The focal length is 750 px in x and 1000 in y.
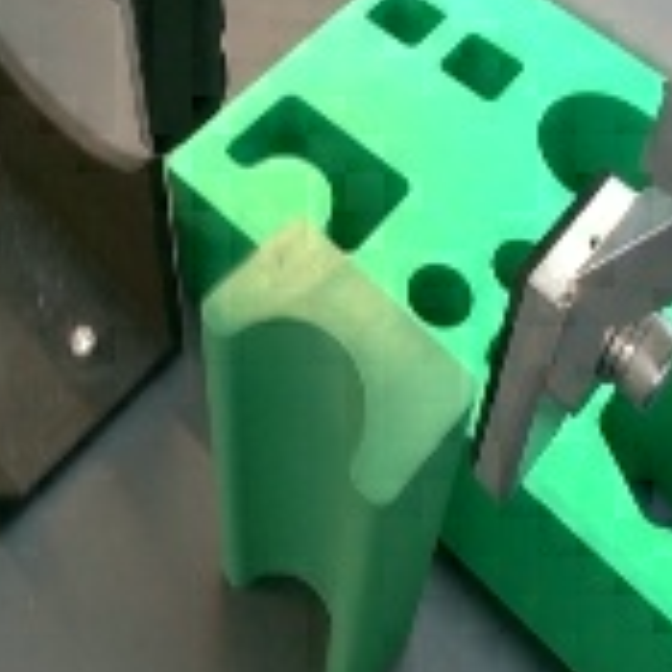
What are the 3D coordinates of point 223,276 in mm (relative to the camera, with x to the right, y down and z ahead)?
(-43, -17, 283)

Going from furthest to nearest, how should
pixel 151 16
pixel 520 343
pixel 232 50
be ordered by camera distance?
pixel 232 50
pixel 151 16
pixel 520 343

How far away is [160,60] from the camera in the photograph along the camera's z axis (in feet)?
0.485

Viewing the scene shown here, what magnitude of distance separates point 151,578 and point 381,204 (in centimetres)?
13.5

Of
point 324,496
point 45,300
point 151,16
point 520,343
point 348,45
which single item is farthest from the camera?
point 348,45

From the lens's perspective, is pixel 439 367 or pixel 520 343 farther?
pixel 439 367

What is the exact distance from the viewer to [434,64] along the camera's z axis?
31.3cm

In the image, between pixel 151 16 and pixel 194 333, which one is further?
pixel 194 333

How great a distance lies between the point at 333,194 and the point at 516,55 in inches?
3.45

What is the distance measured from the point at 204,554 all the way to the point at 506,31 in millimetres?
206

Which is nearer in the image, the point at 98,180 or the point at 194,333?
the point at 98,180

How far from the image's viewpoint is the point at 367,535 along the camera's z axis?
0.528 ft

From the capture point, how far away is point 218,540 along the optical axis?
10.09 inches

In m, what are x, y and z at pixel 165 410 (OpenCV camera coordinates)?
(-0.065, 0.021, 0.282)

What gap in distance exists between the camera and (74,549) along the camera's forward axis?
25.1 centimetres

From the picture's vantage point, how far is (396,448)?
0.160 meters

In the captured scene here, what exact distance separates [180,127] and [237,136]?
0.132 meters

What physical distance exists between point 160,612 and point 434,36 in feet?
0.678

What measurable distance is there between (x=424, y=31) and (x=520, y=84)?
0.181 ft

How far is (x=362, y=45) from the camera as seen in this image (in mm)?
317

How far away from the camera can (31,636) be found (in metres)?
0.235

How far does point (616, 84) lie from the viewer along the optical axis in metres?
0.314

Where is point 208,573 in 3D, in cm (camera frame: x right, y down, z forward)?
(-4.3, 6.1, 25.0)
